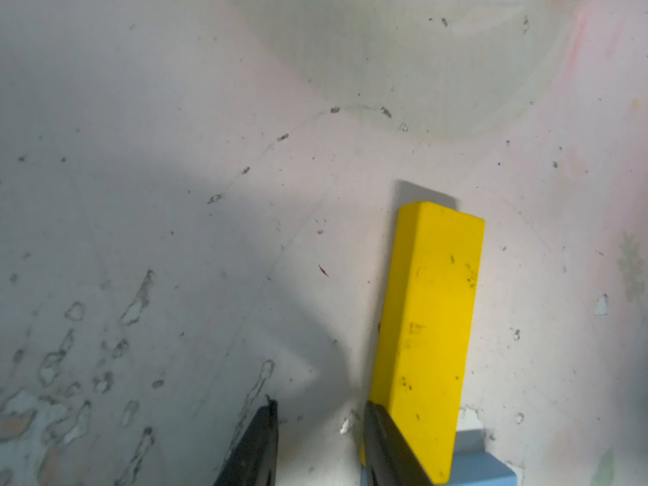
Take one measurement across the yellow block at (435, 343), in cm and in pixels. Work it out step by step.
Physical size ≈ 3.2 cm
Endpoints: (379, 335), (467, 348)
Size in the image = sqrt((467 - 379)^2 + (348 - 335)^2) = 89 px
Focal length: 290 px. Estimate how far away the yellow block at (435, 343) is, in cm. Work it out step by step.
Distance from the camera = focal length * physical size / size in the image = 290 * 3.2 / 89 = 10.4 cm
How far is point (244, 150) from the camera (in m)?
0.095
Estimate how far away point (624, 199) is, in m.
0.152
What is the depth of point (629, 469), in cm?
15.3
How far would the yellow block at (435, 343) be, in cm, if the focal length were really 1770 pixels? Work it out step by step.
Distance from the camera = focal length * physical size / size in the image = 1770 * 3.2 / 89 = 63.6 cm
